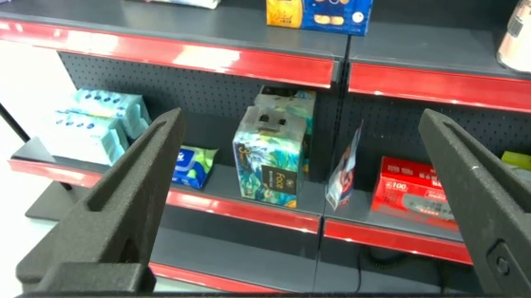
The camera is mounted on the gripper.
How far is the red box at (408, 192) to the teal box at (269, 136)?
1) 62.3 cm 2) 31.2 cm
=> 2
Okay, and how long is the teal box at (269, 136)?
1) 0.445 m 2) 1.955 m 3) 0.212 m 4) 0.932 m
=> 3
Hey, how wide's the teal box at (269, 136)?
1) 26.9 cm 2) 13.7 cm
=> 2
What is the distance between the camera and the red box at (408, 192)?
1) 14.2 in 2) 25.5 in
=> 2
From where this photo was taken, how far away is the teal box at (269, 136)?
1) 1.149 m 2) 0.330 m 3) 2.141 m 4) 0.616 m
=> 4
